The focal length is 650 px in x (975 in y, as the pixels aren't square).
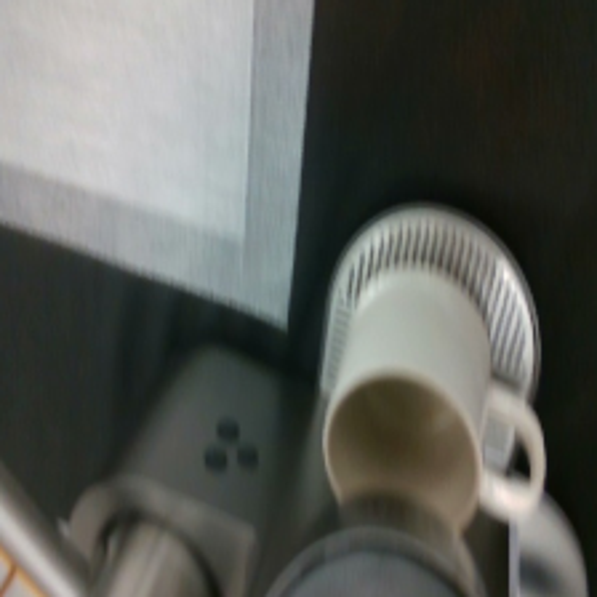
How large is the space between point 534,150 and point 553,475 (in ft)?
0.568

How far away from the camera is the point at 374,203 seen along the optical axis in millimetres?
464

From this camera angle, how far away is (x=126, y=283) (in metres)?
0.552

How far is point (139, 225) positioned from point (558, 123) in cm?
31.6

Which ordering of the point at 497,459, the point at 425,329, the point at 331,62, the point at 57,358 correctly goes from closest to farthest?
1. the point at 425,329
2. the point at 331,62
3. the point at 497,459
4. the point at 57,358

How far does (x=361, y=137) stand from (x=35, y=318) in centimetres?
32.7

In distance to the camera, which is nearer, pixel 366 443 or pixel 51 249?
pixel 366 443

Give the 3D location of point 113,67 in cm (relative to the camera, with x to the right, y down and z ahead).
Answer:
(-14.4, -11.4, 48.9)

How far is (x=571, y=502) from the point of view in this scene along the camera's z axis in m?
0.499

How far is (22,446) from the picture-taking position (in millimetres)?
655

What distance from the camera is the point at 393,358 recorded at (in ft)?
1.250

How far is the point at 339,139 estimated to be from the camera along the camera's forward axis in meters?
0.456

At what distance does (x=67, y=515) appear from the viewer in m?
0.669

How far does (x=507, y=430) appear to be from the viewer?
466mm

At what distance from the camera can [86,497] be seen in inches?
17.55

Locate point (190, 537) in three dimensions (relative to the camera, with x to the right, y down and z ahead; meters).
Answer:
(-0.077, 0.104, 0.431)

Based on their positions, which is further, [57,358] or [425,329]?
[57,358]

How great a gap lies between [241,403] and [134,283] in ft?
0.424

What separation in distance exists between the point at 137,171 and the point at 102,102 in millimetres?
42

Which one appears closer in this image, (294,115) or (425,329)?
(425,329)

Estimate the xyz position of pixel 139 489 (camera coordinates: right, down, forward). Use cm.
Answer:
(-11.0, 8.3, 42.9)

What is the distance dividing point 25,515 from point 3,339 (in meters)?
0.241

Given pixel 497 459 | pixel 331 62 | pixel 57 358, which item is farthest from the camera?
pixel 57 358
